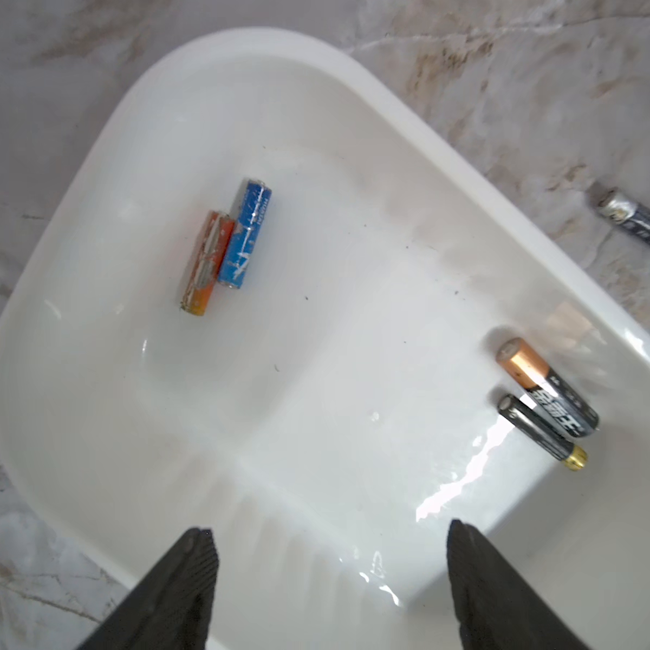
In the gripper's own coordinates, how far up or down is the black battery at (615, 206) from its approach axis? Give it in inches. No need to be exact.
3 in up
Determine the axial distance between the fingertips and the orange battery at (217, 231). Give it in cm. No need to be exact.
10 cm
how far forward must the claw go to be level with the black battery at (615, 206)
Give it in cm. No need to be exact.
9 cm
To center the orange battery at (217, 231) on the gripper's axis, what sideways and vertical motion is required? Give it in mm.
49 mm to the left and 56 mm up
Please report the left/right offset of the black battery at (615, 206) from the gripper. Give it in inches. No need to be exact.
4 in to the right
